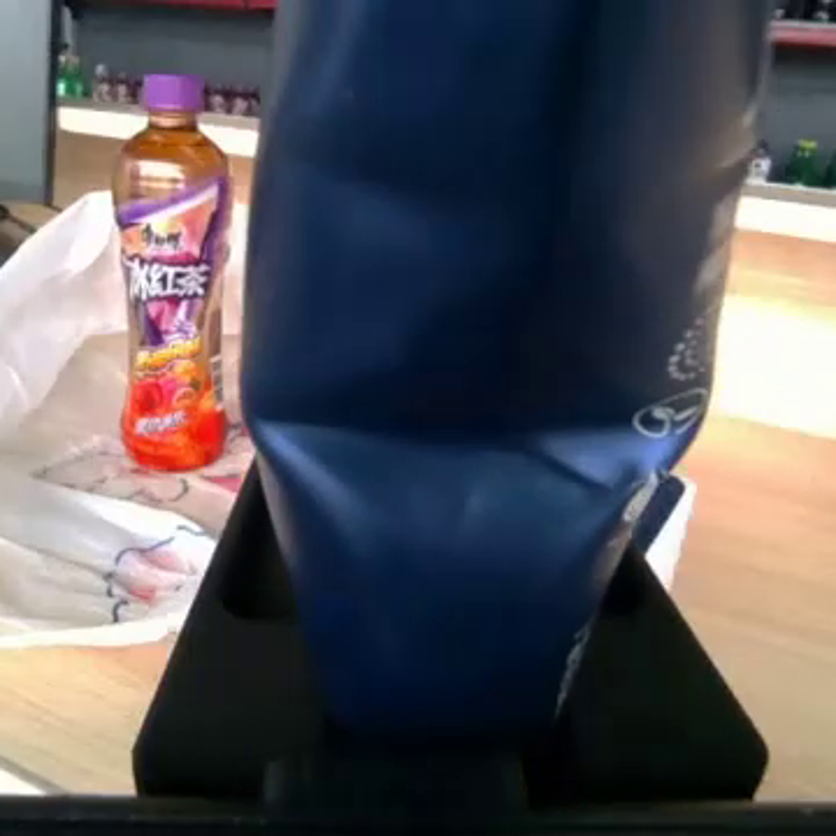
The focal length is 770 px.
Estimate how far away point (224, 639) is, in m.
0.076
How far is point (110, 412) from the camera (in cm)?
50.6
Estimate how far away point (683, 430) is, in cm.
5.7
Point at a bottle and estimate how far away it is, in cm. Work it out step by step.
Pixel: (170, 184)
Edges: (171, 75), (171, 470)
Apparent span = 470 - 75 = 395 px
Real span ≈ 21.6 cm
Distance from the camera = focal length × real span / apparent span = 770 × 21.6 / 395 = 42.1 cm
